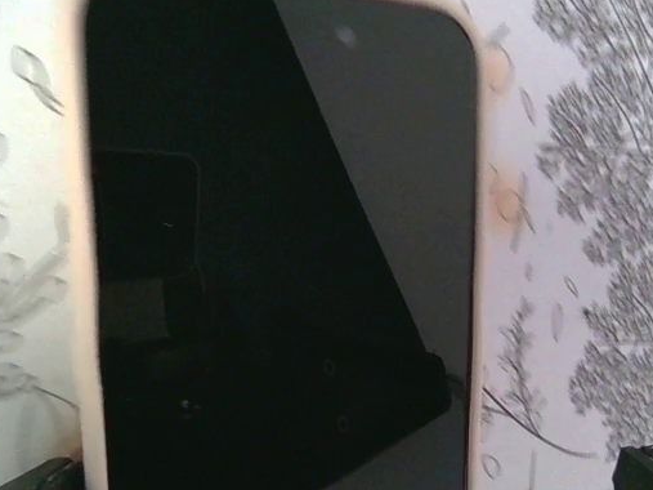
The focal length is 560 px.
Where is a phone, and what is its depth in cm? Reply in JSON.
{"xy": [276, 156], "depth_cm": 10.3}
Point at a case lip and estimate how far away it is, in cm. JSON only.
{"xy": [83, 301], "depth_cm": 9.4}
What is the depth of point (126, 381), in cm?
9.7
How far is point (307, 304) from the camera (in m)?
0.109
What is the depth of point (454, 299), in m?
0.124
